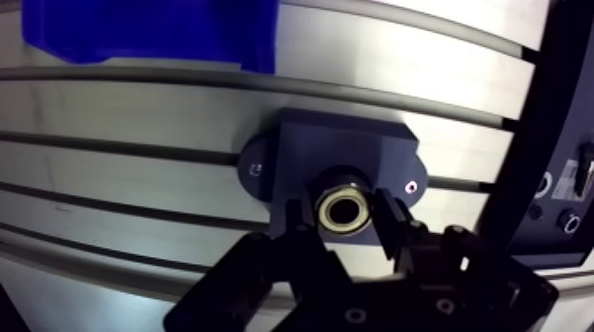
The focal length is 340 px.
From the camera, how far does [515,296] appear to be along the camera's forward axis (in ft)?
0.301

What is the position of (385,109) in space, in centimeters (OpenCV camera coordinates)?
(5.9, -3.5, 19.0)

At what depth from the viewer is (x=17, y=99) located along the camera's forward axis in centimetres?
18.5

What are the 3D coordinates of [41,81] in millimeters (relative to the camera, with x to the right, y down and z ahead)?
(-163, -59, 180)

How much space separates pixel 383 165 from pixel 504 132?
3.89 inches

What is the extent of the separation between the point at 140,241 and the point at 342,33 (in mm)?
205

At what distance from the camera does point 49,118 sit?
0.193 m

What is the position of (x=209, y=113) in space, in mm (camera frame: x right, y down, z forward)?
(-44, -33, 193)

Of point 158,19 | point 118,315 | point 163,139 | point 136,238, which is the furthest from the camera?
point 118,315

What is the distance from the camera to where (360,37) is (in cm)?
17.0

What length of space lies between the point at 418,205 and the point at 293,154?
0.345 feet

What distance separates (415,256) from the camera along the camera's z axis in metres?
0.107

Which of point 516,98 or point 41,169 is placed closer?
point 516,98

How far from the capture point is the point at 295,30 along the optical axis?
0.555ft

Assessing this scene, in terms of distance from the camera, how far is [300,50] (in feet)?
0.573

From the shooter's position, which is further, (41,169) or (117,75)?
(41,169)

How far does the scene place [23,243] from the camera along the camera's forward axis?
0.254 m

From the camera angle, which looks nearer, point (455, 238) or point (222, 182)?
point (455, 238)

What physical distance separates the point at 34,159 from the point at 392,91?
0.258 metres

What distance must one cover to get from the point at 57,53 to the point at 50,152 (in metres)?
0.122

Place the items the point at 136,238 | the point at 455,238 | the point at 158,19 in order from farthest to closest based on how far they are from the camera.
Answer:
the point at 136,238, the point at 158,19, the point at 455,238

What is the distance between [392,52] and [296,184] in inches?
3.57

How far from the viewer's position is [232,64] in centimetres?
18.2
